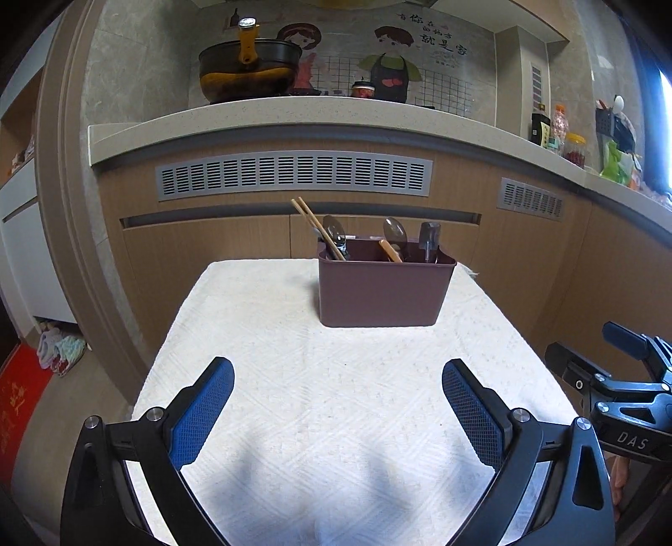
estimated depth of the point at (260,283): 45 cm.
distance the point at (476,313) to the point at (484,116): 103 cm.
estimated depth of the point at (484,116): 86 cm.
the point at (371,414) observed depth: 24 cm.
the point at (391,92) distance from lens: 82 cm.
measured distance the point at (379,463) to the point at (260,283): 35 cm.
